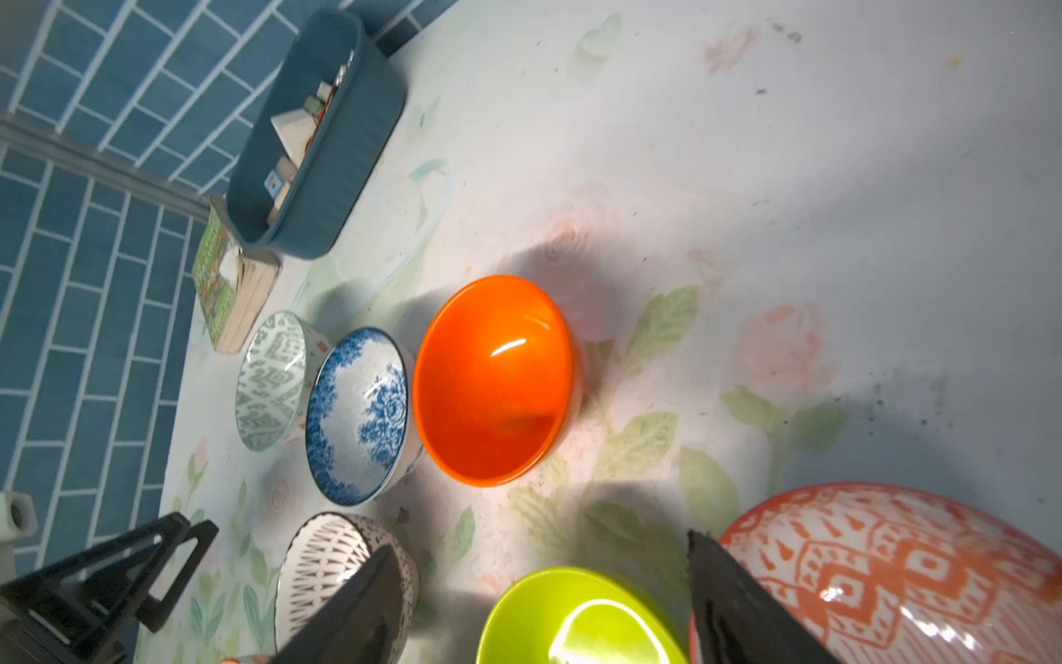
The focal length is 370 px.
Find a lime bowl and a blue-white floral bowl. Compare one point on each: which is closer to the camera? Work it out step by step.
Lime bowl: pixel (566, 616), depth ≈ 21.2 cm
Blue-white floral bowl: pixel (363, 439), depth ≈ 30.9 cm
Compare the depths: 21.2 < 30.9
Closer to the camera: lime bowl
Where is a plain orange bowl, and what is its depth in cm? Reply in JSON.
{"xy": [499, 365], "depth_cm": 26.0}
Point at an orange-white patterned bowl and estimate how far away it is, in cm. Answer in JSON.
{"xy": [909, 579], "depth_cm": 15.1}
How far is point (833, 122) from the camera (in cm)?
20.2
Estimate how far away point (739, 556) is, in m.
0.154
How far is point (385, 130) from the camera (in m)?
0.405
